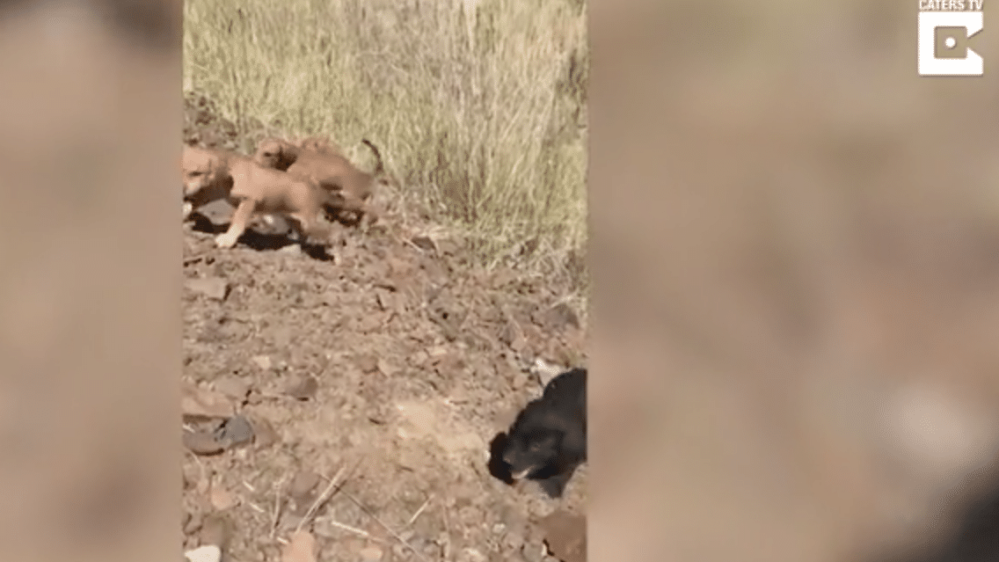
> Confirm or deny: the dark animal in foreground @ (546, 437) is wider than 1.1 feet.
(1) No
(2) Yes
(1)
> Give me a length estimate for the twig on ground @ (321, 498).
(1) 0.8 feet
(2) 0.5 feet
(2)
